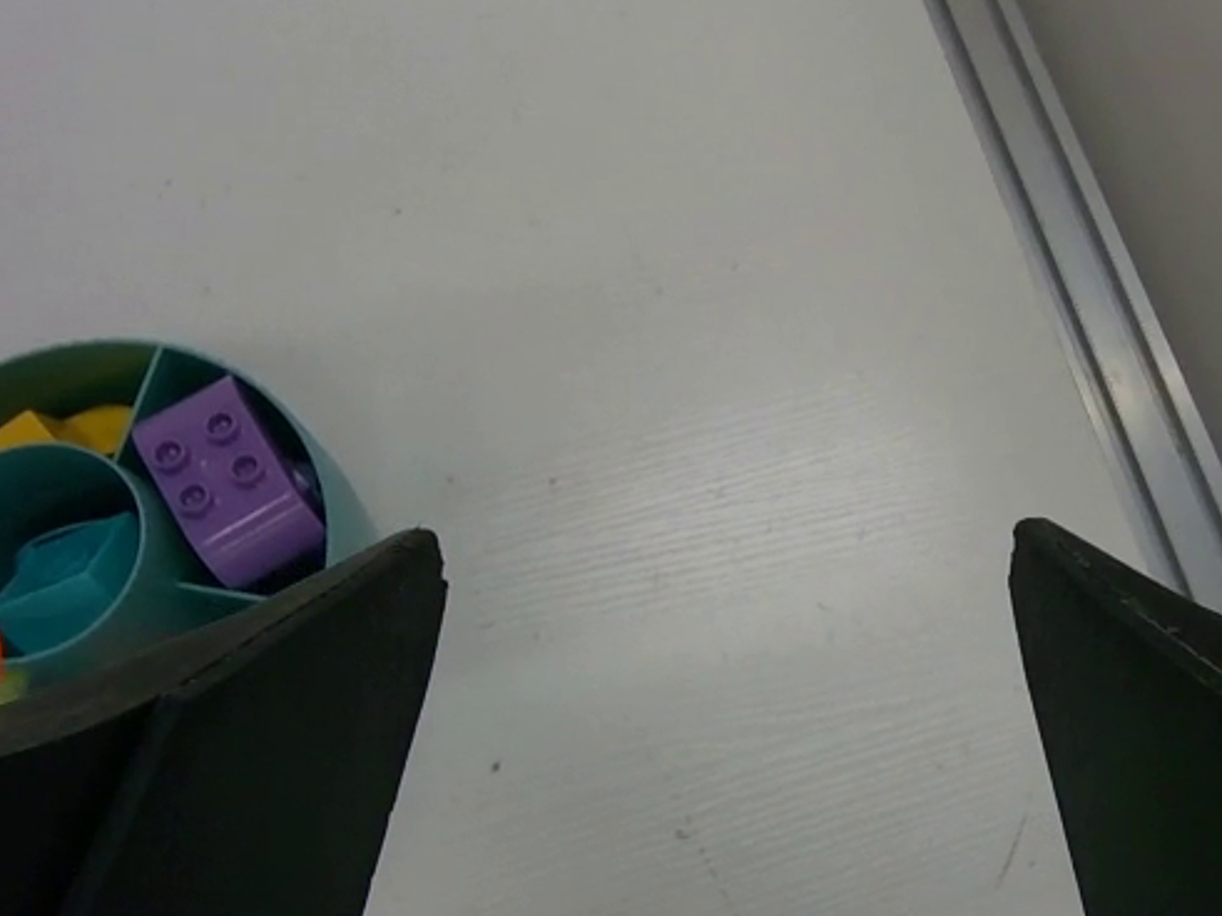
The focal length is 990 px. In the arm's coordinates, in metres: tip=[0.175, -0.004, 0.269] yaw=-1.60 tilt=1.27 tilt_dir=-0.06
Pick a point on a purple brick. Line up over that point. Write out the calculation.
Purple brick: pixel (242, 511)
Spot straight below the gripper: (680, 719)
Offset right in the image ~ -0.132 m
Offset up in the image ~ 0.046 m
Image right, in the arm's axes = (cos(yaw), sin(yaw)) = (cos(-1.60), sin(-1.60)) = (-0.029, -1.000)
Image up, in the arm's axes = (-sin(yaw), cos(yaw)) = (1.000, -0.029)
Move = offset right * image right + offset up * image up = -0.132 * (-0.029, -1.000) + 0.046 * (1.000, -0.029) = (0.050, 0.131) m
Target = tip + move = (0.175, -0.004) + (0.050, 0.131) = (0.225, 0.127) m
Length of the move = sqrt(0.050**2 + 0.131**2) = 0.140 m
Lined up before the move (within 0.02 m)? 0.140 >= 0.02, so no
